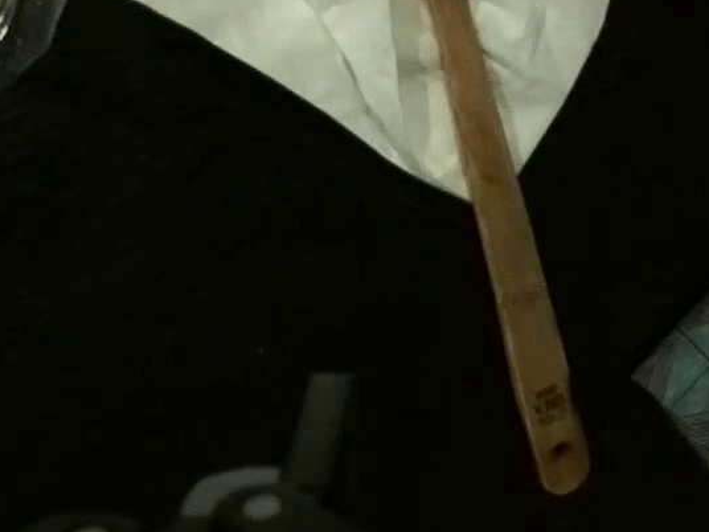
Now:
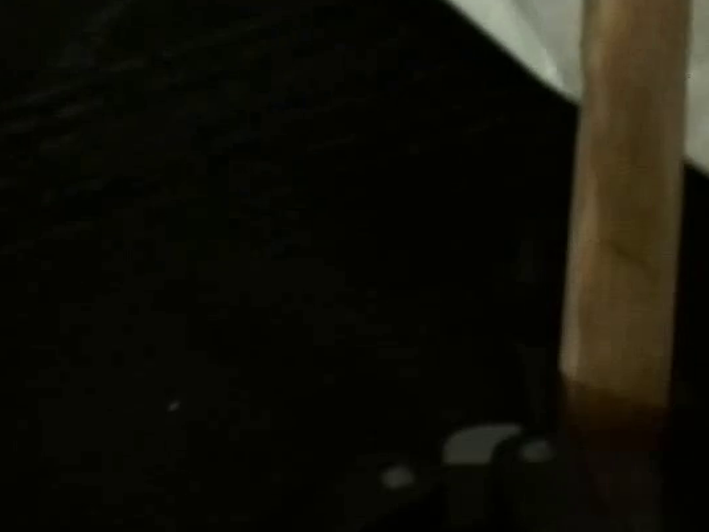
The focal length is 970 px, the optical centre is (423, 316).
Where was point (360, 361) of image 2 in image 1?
[351, 320]
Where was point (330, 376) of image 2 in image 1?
[337, 330]
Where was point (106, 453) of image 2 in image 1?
[224, 388]
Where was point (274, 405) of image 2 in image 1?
[310, 349]
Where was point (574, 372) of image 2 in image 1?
moved
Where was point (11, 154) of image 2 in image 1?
[173, 238]
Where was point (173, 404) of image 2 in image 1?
[258, 356]
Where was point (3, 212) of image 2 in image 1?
[169, 267]
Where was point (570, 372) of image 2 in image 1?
moved
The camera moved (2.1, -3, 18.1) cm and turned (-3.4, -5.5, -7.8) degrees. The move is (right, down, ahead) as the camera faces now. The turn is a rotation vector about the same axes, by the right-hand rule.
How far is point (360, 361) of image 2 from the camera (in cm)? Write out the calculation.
Same point in image 1: (351, 320)
Lens distortion: small
Without the rotation = (351, 320) rotated by (3.4, 5.5, 7.8) degrees = (448, 259)
Disparity in y = 259 - 361 = -102 px
Pixels from centre = 259 - 316 = -57 px
Depth = (focal length * move down - pixels from centre * move ahead) / disparity = (970 * (-3) - (-57) * 18.1) / (-102) = (-2910 - (-1031.7)) / (-102) = -1878.3 / (-102) = 18.4 cm
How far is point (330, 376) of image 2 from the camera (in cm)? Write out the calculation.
Same point in image 1: (337, 330)
Lens distortion: small
Without the rotation = (337, 330) rotated by (3.4, 5.5, 7.8) degrees = (433, 267)
Disparity in y = 267 - 376 = -109 px
Pixels from centre = 267 - 316 = -49 px
Depth = (focal length * move down - pixels from centre * move ahead) / disparity = (970 * (-3) - (-49) * 18.1) / (-109) = (-2910 - (-886.9)) / (-109) = -2023.1 / (-109) = 18.6 cm
